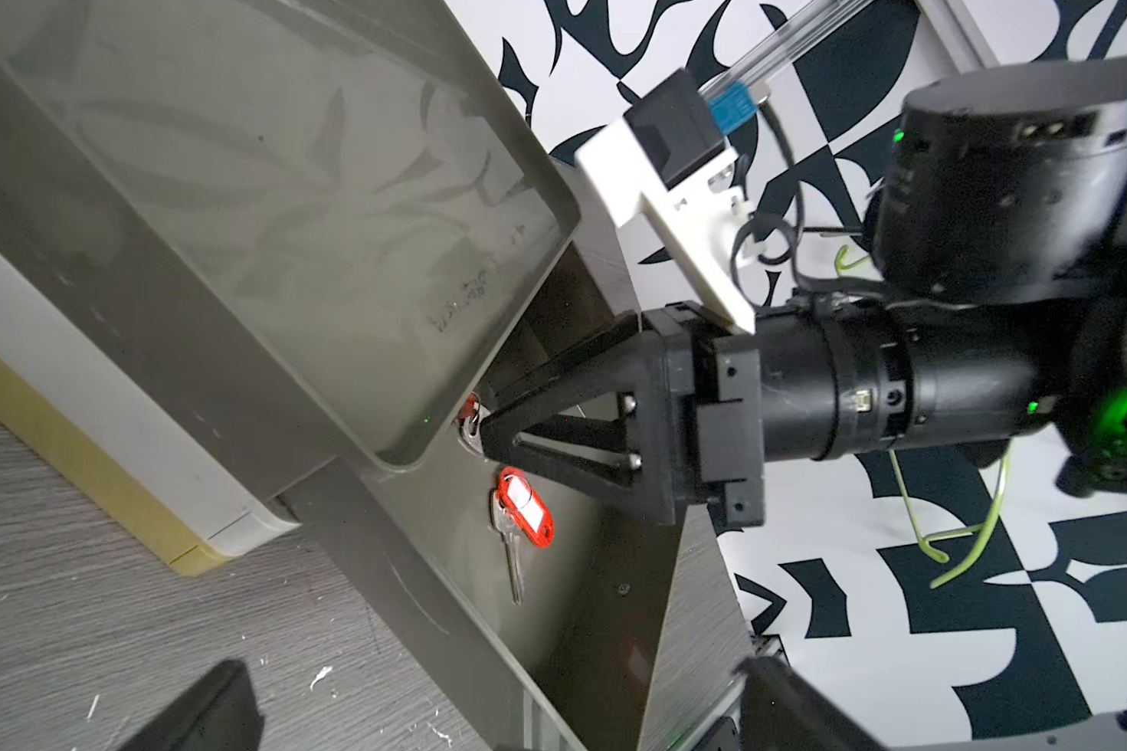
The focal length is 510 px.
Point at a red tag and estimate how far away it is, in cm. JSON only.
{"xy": [518, 497], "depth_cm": 26.7}
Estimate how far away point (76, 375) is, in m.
0.183
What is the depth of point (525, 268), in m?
0.235
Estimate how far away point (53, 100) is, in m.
0.121
